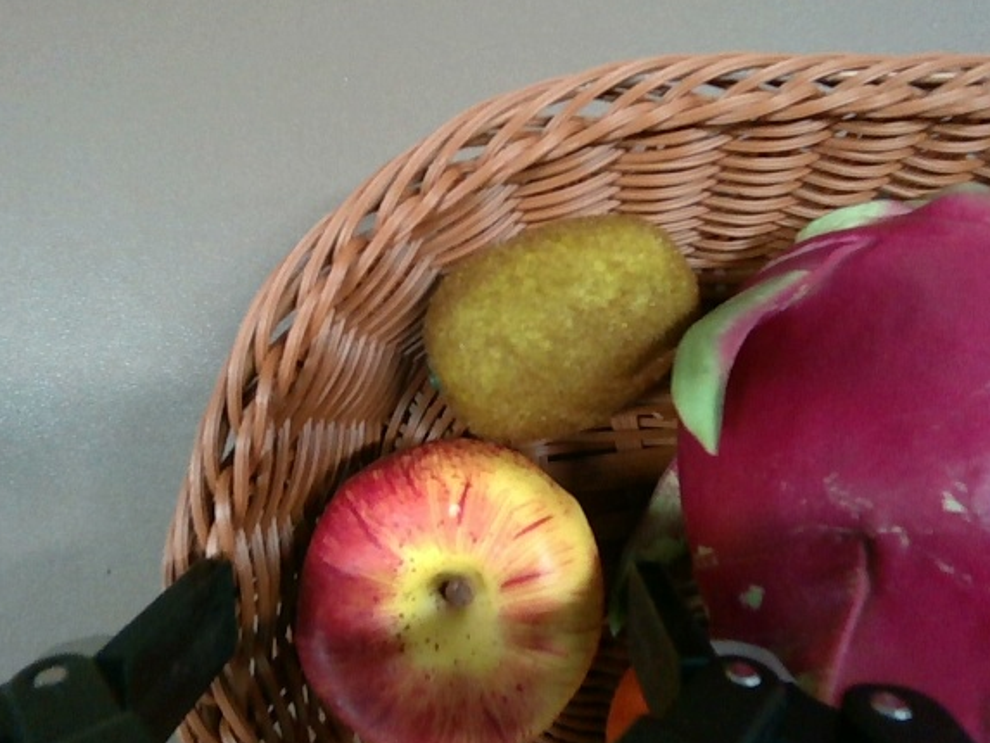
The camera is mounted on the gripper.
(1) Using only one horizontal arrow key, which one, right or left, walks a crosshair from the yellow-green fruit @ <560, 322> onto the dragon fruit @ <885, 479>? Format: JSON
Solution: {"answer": "right"}
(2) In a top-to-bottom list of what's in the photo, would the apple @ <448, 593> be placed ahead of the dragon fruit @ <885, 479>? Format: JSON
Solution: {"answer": "no"}
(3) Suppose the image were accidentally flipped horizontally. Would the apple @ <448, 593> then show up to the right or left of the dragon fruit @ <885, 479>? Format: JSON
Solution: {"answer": "right"}
